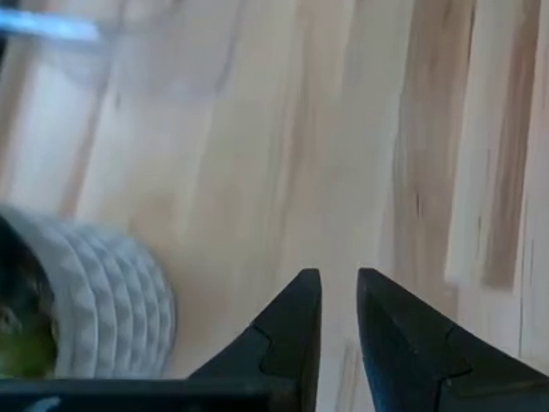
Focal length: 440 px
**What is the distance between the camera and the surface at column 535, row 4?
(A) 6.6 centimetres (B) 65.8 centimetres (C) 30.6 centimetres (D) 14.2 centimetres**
C

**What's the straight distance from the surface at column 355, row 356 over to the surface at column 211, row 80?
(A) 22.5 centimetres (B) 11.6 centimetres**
A

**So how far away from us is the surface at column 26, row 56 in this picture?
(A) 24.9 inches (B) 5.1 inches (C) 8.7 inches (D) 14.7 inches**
D

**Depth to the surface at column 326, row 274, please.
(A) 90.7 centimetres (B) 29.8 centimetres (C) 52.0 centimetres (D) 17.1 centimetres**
B

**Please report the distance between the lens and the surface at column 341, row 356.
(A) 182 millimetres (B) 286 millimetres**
B

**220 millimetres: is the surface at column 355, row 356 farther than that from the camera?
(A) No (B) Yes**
B

